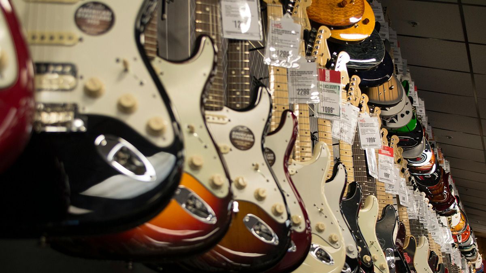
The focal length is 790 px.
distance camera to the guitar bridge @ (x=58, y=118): 84.1 cm
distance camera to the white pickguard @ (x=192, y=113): 101.3 cm
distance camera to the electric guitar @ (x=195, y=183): 97.5 cm
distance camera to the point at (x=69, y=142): 83.8 cm
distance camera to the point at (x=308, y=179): 138.0 cm
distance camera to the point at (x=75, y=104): 85.4 cm
